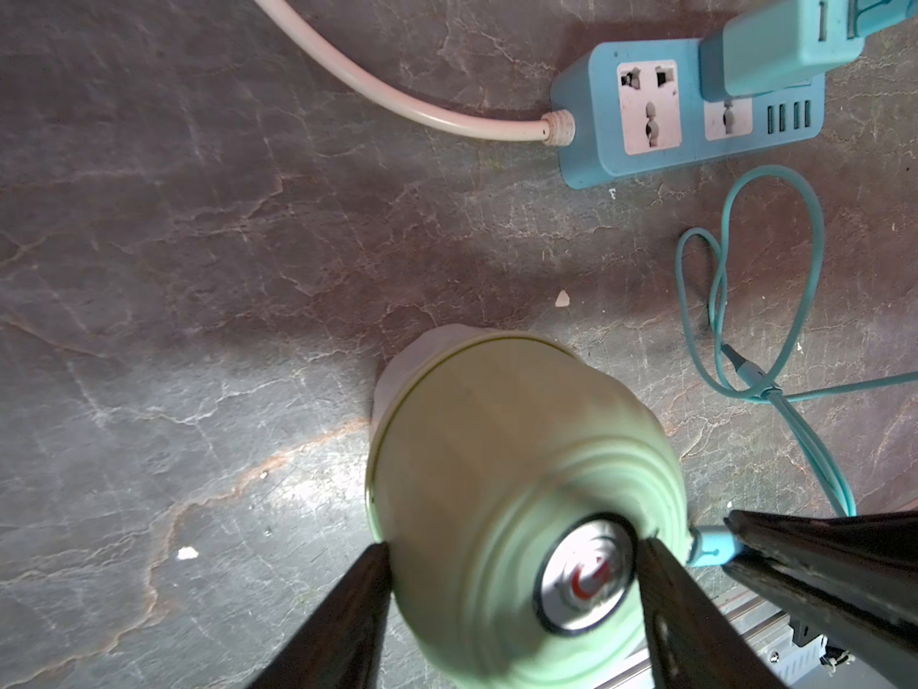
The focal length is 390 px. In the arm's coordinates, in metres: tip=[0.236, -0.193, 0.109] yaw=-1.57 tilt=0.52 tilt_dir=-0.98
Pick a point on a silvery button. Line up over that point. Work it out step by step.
Silvery button: pixel (584, 576)
Where the gripper would land: (514, 561)
Offset right in the image ≈ 0.011 m
Offset up in the image ≈ 0.003 m
Image right, in the arm's axes = (cos(yaw), sin(yaw)) = (cos(-1.57), sin(-1.57)) = (0.001, -1.000)
Image up, in the arm's axes = (-sin(yaw), cos(yaw)) = (1.000, 0.001)
Move = offset right × image right + offset up × image up = 0.011 × (0.001, -1.000) + 0.003 × (1.000, 0.001) = (0.003, -0.011) m
Target = tip + move = (0.236, -0.193) + (0.003, -0.011) = (0.239, -0.204) m
Distance to move = √(0.003² + (-0.011)²) = 0.011 m
Already lined up (within 0.02 m)? 0.011 < 0.02, so yes
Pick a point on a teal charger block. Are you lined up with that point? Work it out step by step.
Teal charger block: pixel (785, 53)
Where the gripper would land: (514, 561)
Offset right in the image ≈ 0.128 m
Offset up in the image ≈ 0.141 m
Image right, in the arm's axes = (cos(yaw), sin(yaw)) = (cos(-1.57), sin(-1.57)) = (0.001, -1.000)
Image up, in the arm's axes = (-sin(yaw), cos(yaw)) = (1.000, 0.001)
Move = offset right × image right + offset up × image up = 0.128 × (0.001, -1.000) + 0.141 × (1.000, 0.001) = (0.141, -0.128) m
Target = tip + move = (0.236, -0.193) + (0.141, -0.128) = (0.377, -0.321) m
Distance to move = √(0.141² + (-0.128)²) = 0.190 m
Lined up (within 0.02 m)? 0.190 ≥ 0.02, so no
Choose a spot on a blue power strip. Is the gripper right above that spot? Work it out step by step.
Blue power strip: pixel (691, 157)
Where the gripper would land: (514, 561)
Offset right in the image ≈ 0.127 m
Offset up in the image ≈ 0.114 m
Image right, in the arm's axes = (cos(yaw), sin(yaw)) = (cos(-1.57), sin(-1.57)) = (0.001, -1.000)
Image up, in the arm's axes = (-sin(yaw), cos(yaw)) = (1.000, 0.001)
Move = offset right × image right + offset up × image up = 0.127 × (0.001, -1.000) + 0.114 × (1.000, 0.001) = (0.114, -0.127) m
Target = tip + move = (0.236, -0.193) + (0.114, -0.127) = (0.350, -0.320) m
Distance to move = √(0.114² + (-0.127)²) = 0.171 m
Lined up (within 0.02 m)? 0.171 ≥ 0.02, so no
